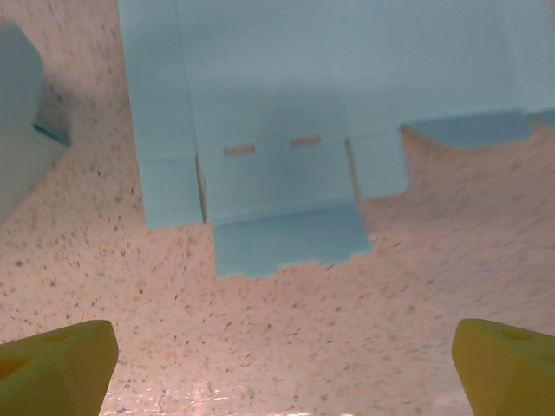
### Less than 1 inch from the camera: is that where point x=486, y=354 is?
no

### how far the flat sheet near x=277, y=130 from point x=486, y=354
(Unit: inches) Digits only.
7.3

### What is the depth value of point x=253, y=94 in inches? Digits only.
9.2

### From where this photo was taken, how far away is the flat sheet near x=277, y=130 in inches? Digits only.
9.2

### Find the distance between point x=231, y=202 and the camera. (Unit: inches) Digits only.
8.9

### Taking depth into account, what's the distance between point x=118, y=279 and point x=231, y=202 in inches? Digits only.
3.4

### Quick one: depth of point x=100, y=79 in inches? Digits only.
8.9

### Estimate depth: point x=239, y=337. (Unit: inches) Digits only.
8.5

